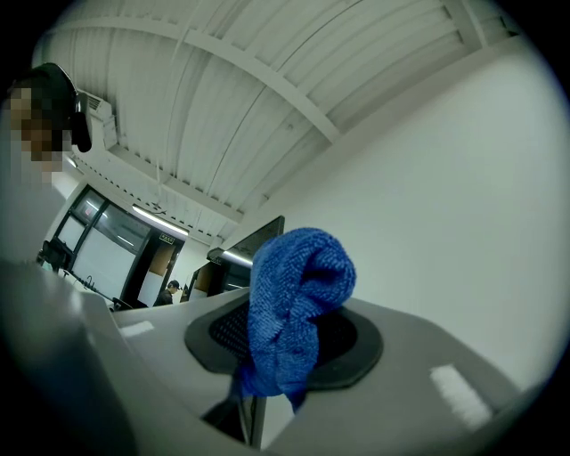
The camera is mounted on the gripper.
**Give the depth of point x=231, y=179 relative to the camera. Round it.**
Roughly 1.63 m from the viewpoint.

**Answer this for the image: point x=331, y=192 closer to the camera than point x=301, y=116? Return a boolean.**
true

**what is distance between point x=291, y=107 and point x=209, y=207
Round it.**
Somewhere around 1.70 m.

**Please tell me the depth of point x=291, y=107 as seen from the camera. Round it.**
Maybe 0.91 m.

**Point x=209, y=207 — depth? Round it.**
Point x=209, y=207 sits about 1.88 m away.

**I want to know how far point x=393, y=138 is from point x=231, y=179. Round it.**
Approximately 1.70 m.

